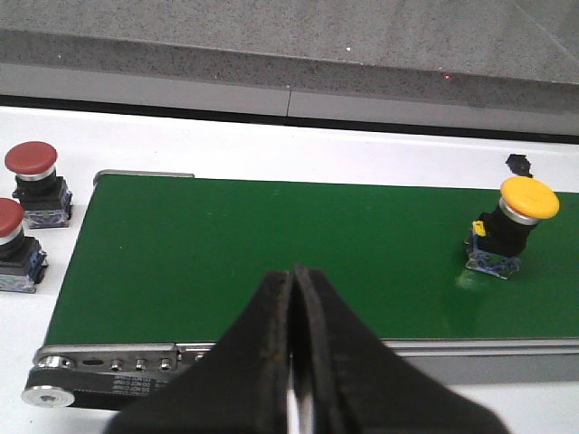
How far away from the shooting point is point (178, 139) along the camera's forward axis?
515 mm

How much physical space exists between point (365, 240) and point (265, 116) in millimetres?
269

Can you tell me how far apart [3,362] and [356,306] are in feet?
0.828

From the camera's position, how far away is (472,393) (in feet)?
1.133

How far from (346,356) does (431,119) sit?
0.554 m

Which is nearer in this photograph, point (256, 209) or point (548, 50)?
point (256, 209)

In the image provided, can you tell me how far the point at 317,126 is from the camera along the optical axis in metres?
0.583

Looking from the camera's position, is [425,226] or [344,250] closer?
[344,250]

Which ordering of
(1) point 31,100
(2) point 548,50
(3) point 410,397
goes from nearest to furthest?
(3) point 410,397, (1) point 31,100, (2) point 548,50

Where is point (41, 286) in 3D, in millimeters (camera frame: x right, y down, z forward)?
(-201, 72, 361)

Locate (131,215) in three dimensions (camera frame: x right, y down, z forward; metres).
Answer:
(-0.120, 0.014, 0.338)

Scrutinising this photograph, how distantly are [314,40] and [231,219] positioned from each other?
284 millimetres

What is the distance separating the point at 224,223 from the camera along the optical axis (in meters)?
0.345

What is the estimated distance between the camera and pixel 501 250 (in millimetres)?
328

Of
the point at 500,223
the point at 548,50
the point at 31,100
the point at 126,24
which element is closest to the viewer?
the point at 500,223

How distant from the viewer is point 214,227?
34.1cm

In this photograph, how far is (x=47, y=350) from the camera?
0.847 ft

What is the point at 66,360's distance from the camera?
25.8cm

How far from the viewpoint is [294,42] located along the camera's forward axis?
20.42 inches

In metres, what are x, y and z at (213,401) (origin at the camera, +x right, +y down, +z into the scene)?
(-0.010, 0.028, 0.060)

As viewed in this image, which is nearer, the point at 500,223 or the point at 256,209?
the point at 500,223

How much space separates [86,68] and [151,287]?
1.026 feet
